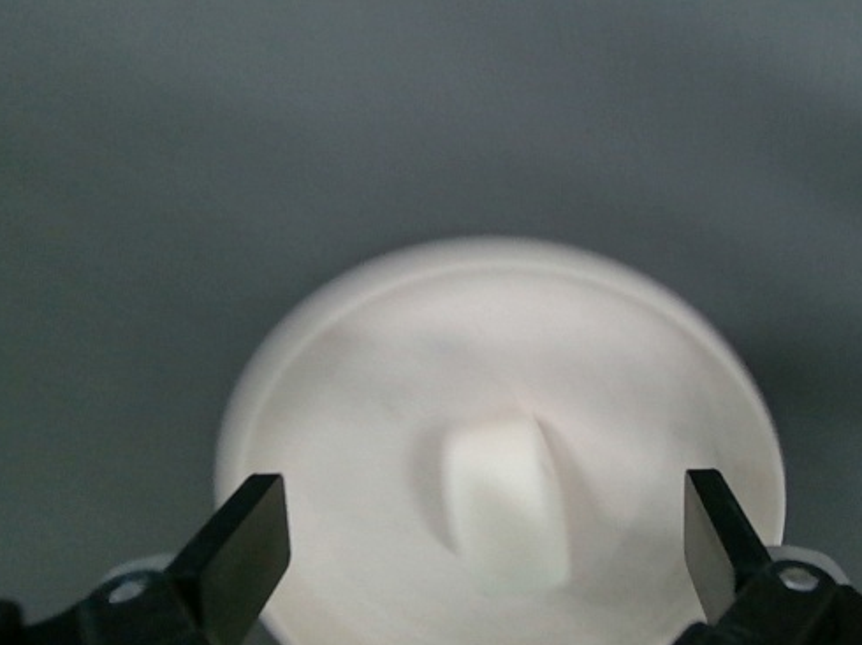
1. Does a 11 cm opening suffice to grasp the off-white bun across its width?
Yep.
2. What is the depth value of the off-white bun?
26.8 cm.
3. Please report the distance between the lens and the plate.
25.2 cm.
